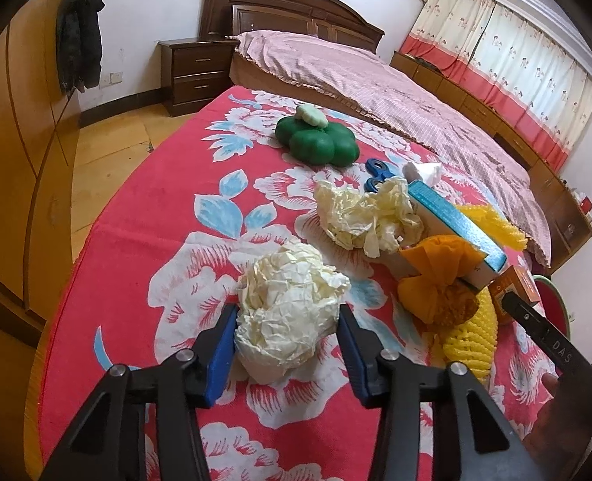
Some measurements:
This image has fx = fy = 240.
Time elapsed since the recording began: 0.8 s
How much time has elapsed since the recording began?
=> 0.8 s
Work out how far the crumpled cream paper ball at pixel (x=290, y=301) is from the camera's viewpoint. Answer in cm. Format: JSON
=> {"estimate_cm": 9.4}
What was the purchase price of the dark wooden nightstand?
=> The price of the nightstand cannot be determined from the photo.
Does the red flowered tablecloth at pixel (x=136, y=242) fall at a range of less than 30cm from the camera? Format: JSON
=> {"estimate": true}
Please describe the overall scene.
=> The photo shows a bedroom in which a surface covered with a floral cloth holds crumpled paper, a green lobed object, a box and several yellow and orange items. A black gripper is positioned around one of the crumpled pieces in the foreground. A bed, a nightstand and a curtained window are visible in the background.
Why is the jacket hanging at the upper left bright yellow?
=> The jacket hanging at the upper left is not bright yellow; it is dark, nearly black.
